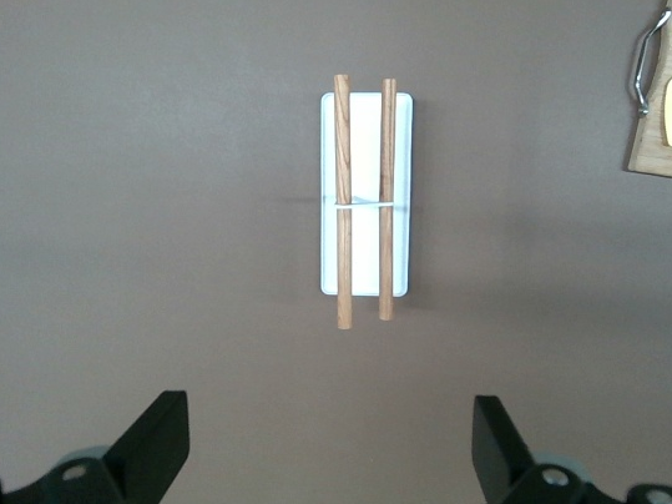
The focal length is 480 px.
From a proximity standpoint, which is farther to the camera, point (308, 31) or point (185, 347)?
point (185, 347)

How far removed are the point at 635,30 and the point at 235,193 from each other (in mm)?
502

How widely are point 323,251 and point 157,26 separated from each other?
330mm

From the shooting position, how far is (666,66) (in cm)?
50.8

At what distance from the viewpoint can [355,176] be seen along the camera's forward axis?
0.564 meters

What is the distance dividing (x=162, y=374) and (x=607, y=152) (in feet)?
2.042

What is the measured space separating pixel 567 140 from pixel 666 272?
203 millimetres

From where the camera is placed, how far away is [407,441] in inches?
24.97

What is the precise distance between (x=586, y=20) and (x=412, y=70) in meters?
0.204

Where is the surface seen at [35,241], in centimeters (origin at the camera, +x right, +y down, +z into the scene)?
(-38.5, -1.4, 63.7)

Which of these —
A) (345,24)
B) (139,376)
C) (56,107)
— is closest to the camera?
(345,24)

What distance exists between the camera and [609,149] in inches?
21.40

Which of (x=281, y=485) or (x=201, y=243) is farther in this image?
(x=281, y=485)

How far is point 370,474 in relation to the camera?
2.125ft

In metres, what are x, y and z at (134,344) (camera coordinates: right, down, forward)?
(-0.264, 0.121, 0.649)

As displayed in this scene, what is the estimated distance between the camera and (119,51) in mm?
583

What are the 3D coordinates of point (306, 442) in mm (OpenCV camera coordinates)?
(-39, 252, 649)

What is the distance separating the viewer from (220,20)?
564mm

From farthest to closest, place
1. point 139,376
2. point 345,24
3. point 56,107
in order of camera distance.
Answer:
point 139,376, point 56,107, point 345,24

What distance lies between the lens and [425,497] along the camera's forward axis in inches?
25.41

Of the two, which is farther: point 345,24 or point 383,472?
point 383,472

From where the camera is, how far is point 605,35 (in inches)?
20.57

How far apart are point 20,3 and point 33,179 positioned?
0.208m
